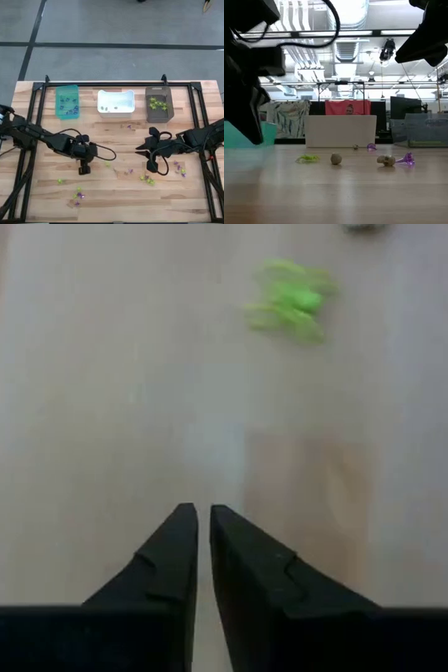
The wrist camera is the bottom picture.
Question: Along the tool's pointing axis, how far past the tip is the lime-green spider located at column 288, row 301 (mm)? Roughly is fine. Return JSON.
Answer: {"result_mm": 49}

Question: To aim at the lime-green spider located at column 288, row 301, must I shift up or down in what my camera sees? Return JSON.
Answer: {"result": "up"}

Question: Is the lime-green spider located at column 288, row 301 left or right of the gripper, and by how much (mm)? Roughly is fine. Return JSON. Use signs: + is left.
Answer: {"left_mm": -31}

